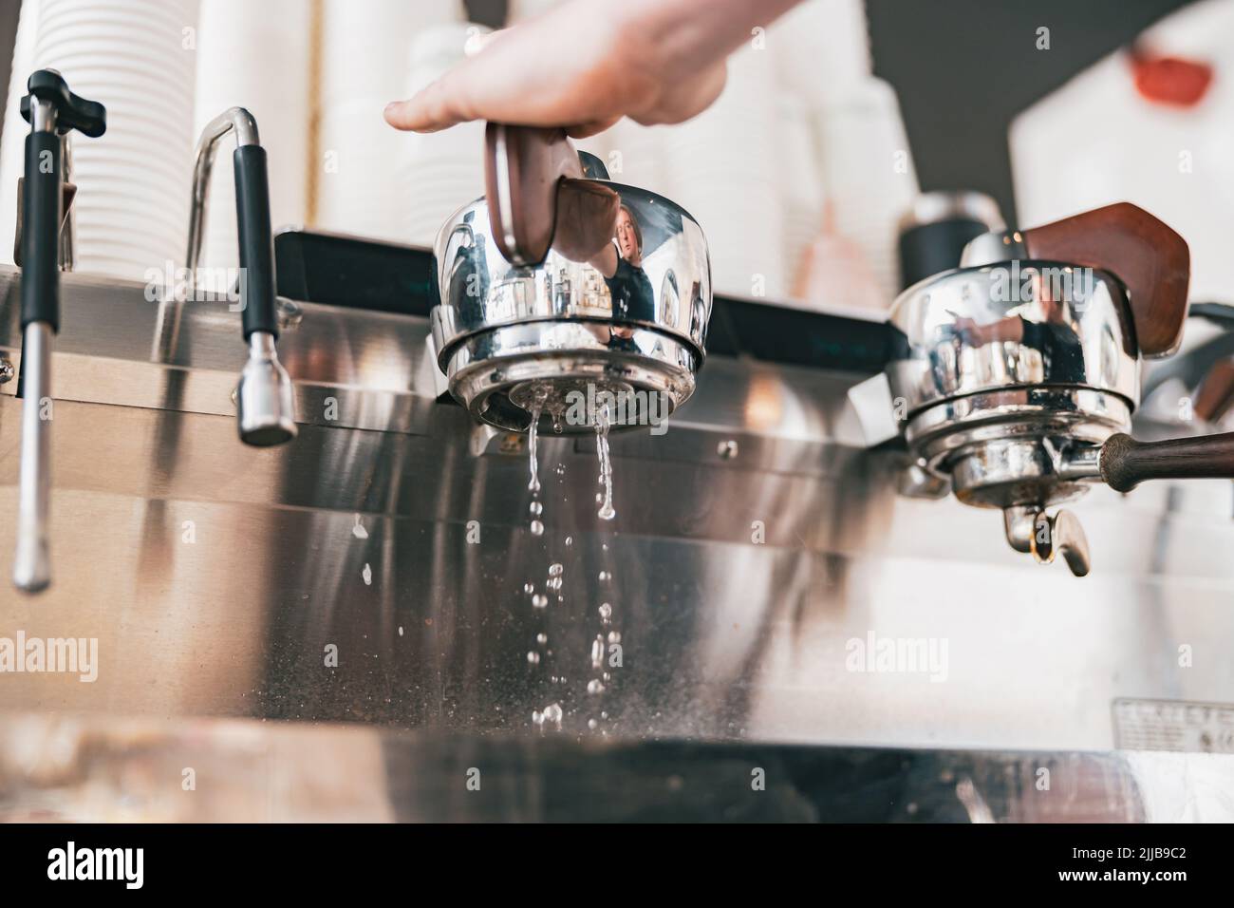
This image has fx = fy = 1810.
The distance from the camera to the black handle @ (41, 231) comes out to 71.2 centimeters.
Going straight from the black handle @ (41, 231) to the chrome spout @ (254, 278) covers 8.4 centimeters.
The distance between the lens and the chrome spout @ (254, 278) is 72.9 centimeters.
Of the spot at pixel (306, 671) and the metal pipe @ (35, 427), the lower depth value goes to the metal pipe @ (35, 427).
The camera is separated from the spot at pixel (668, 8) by 69.0 centimeters.
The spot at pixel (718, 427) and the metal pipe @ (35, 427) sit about 45.1 centimeters from each other.
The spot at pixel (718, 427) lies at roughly 103.7 centimeters from the camera.
